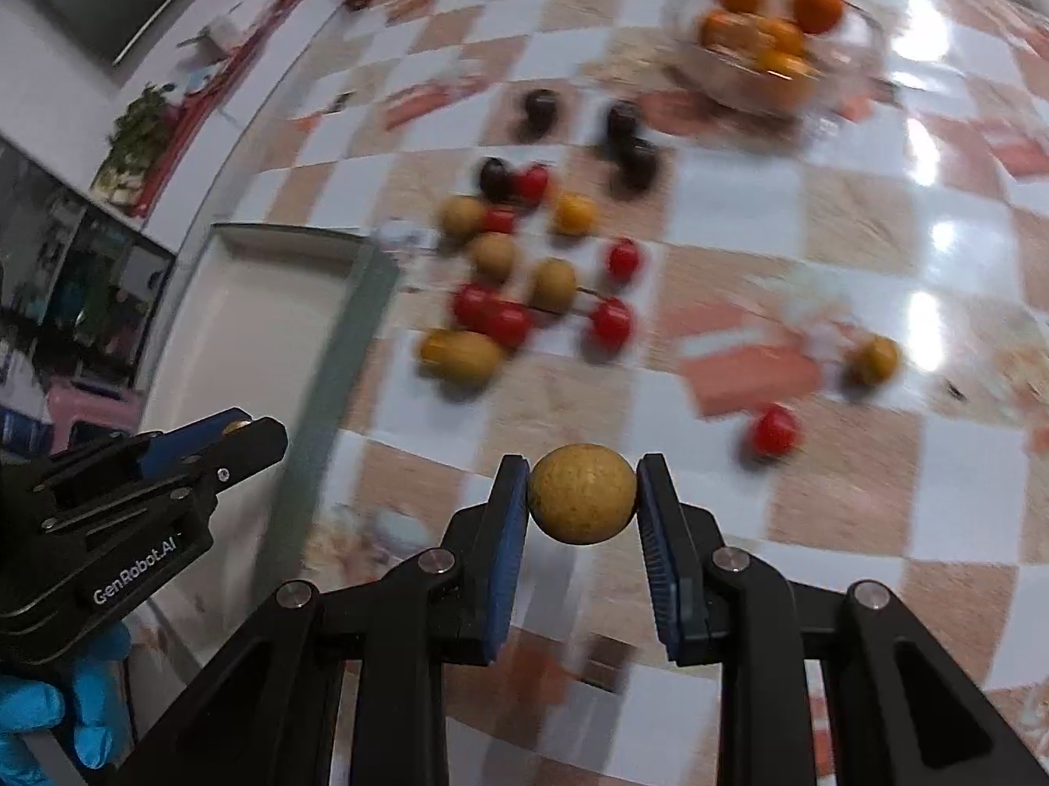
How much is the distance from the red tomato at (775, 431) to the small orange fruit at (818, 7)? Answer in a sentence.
The vector from the red tomato at (775, 431) to the small orange fruit at (818, 7) has a length of 9.3 in.
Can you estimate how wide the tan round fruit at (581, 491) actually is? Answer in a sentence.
The span of the tan round fruit at (581, 491) from edge to edge is 1.0 in.
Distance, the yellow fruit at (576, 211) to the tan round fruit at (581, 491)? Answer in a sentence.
The segment joining the yellow fruit at (576, 211) and the tan round fruit at (581, 491) has a length of 6.3 in.
